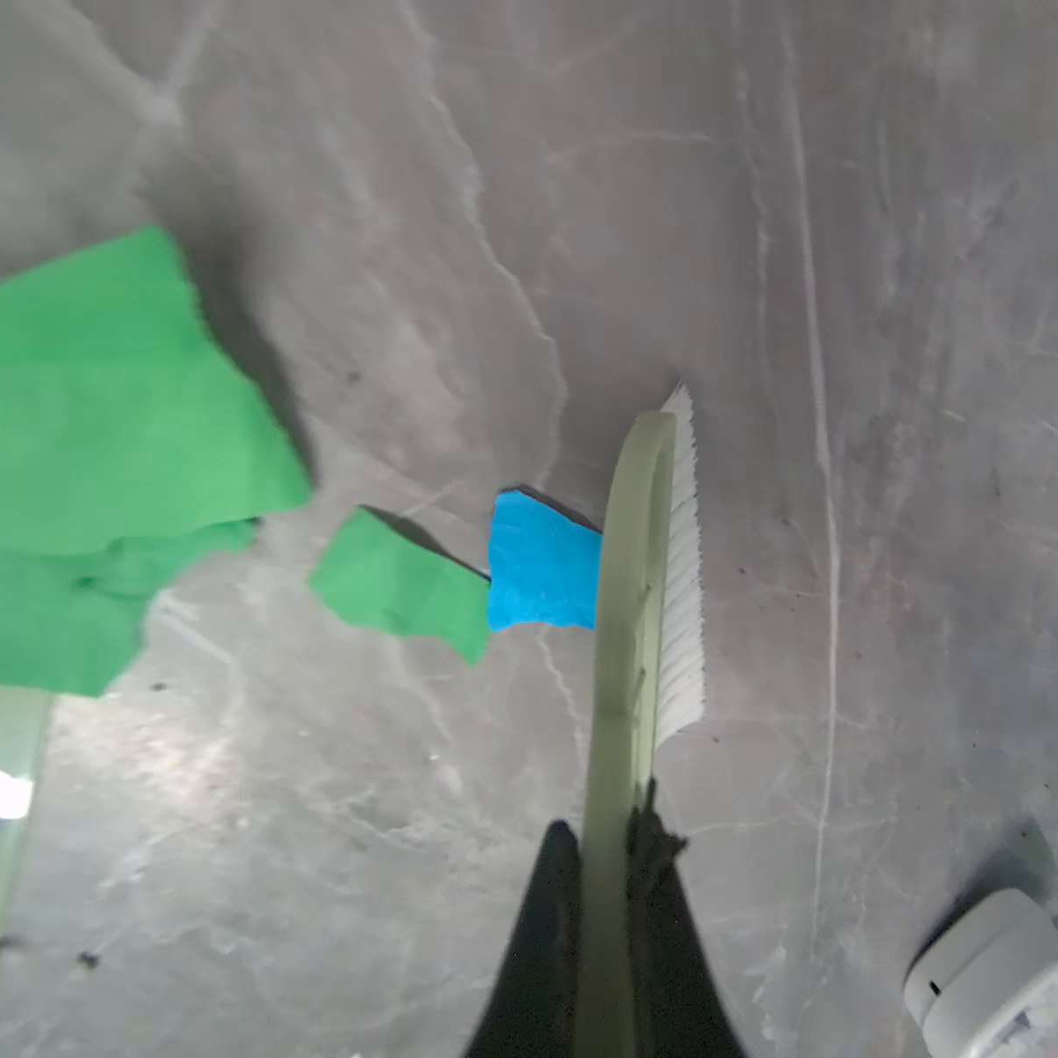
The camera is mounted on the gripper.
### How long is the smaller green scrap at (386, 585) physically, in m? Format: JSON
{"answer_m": 0.049}

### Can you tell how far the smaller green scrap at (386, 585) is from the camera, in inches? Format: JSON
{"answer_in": 6.0}

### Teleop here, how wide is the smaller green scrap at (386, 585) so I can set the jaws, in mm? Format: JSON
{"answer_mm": 23}

